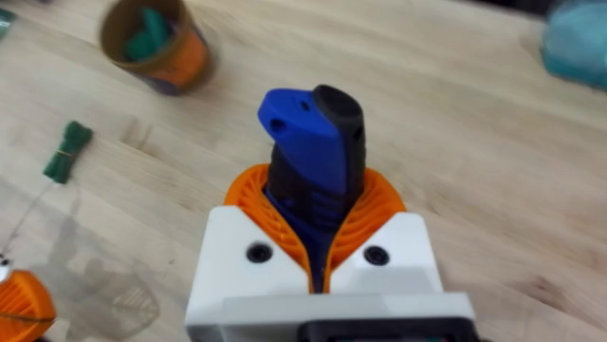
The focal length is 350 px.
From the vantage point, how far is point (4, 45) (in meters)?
0.740

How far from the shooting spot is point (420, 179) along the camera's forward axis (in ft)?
1.560

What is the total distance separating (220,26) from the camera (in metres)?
0.653

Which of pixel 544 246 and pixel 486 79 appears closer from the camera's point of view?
pixel 544 246

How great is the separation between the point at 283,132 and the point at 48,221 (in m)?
0.569

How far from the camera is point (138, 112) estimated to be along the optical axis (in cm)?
60.5

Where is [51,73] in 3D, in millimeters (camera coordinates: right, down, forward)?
(-502, -182, 679)

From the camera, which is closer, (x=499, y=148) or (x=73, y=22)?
(x=499, y=148)

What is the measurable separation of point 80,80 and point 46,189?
0.724 feet

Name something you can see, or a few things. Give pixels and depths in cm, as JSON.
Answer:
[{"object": "blue screwdriver", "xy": [308, 133], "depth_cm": 15.3}, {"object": "vegetable", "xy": [65, 151], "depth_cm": 57.9}, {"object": "bucket", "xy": [156, 43], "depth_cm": 54.7}]

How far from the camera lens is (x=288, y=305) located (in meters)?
0.106

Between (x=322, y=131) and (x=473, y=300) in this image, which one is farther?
(x=473, y=300)

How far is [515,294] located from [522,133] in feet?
0.701

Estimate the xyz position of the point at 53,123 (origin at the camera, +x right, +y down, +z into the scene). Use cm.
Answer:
(-46.1, -7.8, 62.9)

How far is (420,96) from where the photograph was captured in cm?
52.5

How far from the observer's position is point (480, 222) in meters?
0.440

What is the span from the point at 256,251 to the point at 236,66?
1.728ft

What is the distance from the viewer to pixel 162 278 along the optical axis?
481mm
